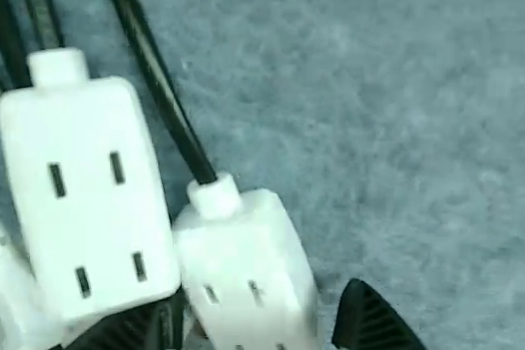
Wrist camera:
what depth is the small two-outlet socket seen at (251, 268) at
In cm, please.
The depth is 10.8cm.

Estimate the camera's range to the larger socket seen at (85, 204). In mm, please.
Roughly 96mm from the viewpoint.

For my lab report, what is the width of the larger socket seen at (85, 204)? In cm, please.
The larger socket seen at (85, 204): about 3.1cm.

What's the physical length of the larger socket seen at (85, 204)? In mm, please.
Roughly 58mm.

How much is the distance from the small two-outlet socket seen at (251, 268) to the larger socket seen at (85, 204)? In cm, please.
Best guess: 4.1cm.

